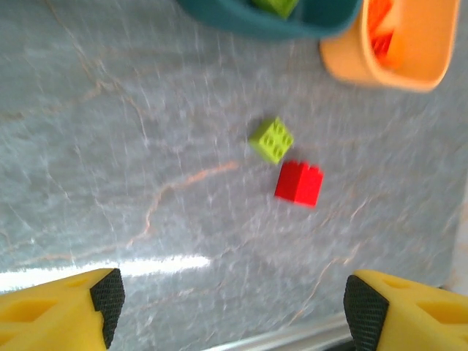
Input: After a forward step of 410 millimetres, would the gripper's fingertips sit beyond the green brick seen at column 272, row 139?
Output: yep
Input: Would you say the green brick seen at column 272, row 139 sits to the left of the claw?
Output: nope
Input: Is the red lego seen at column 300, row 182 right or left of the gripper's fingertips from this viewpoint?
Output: right
